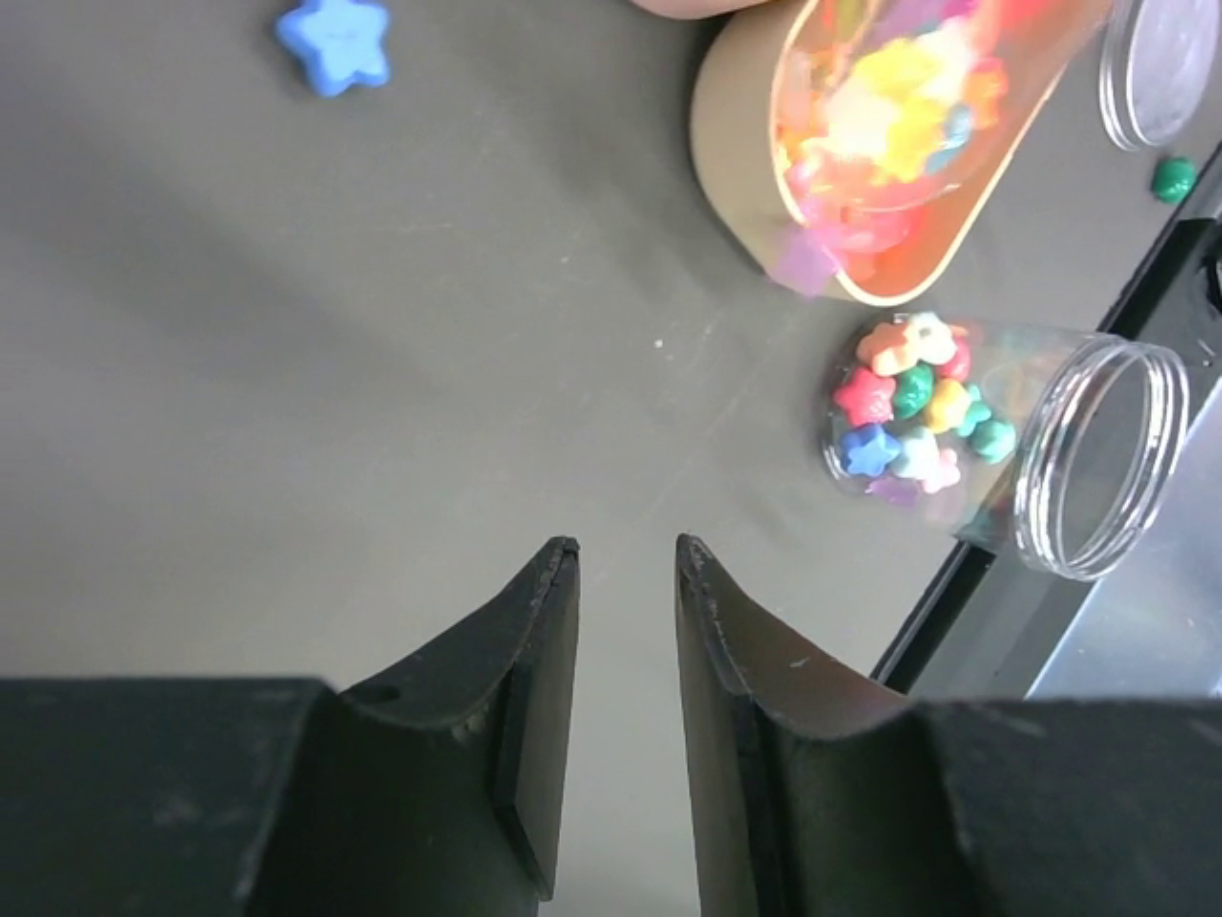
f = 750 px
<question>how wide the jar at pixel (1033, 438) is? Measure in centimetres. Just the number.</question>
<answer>8.0</answer>
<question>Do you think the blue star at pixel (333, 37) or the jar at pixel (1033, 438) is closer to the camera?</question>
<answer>blue star</answer>
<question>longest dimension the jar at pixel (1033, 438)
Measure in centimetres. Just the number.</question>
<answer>12.9</answer>
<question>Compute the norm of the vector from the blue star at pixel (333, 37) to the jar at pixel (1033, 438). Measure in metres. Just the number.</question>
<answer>0.227</answer>
